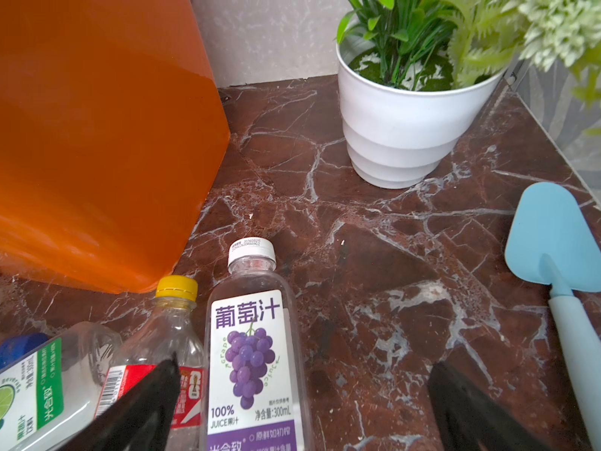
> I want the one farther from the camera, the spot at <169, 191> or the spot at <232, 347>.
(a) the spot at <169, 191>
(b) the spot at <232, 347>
a
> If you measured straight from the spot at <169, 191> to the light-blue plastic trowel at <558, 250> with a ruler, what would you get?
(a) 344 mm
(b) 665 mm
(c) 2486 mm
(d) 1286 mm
a
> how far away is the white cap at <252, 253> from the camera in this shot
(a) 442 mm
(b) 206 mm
b
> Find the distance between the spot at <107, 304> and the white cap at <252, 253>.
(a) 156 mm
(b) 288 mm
a
